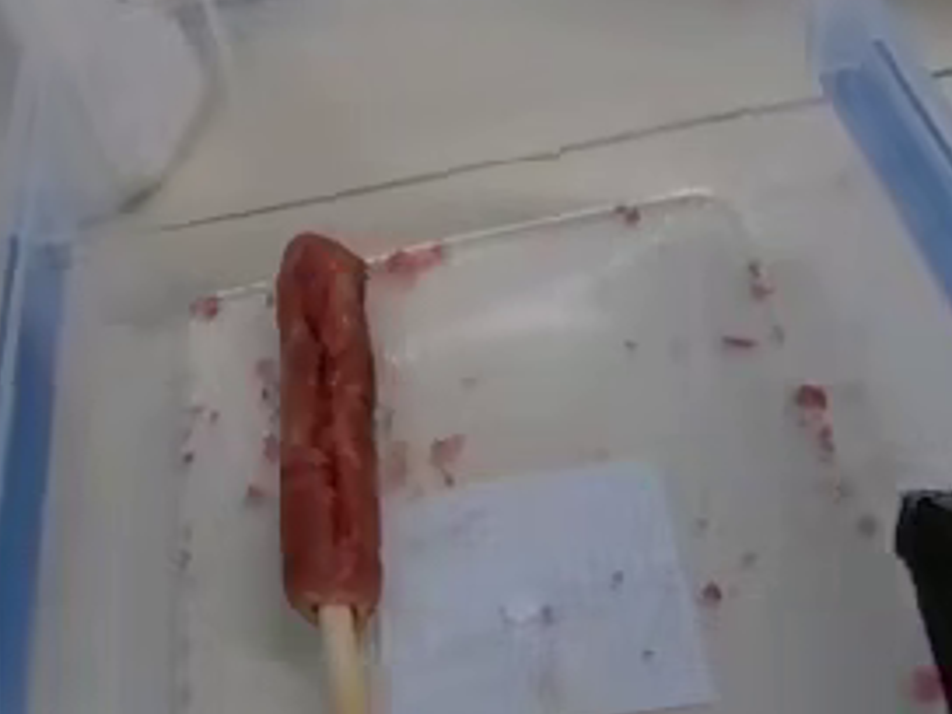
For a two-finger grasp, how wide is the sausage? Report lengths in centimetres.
1.7

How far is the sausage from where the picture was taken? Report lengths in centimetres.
23.8

